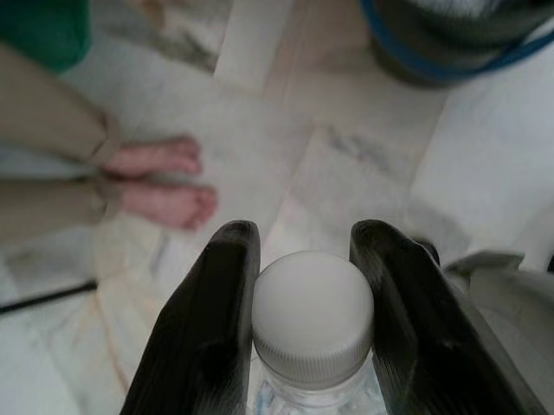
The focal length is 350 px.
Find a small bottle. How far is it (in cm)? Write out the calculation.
Location: (312, 306)
Endpoints: (253, 335), (372, 332)
Size in pixels = sqrt((372 - 253)^2 + (335 - 332)^2) = 119 px
Real size: about 2.5 cm
Depth = focal length * real size / size in pixels = 350 * 2.5 / 119 = 7.4 cm
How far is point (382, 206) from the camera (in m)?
0.601
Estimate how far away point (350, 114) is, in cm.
62.3
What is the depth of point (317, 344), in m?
0.069
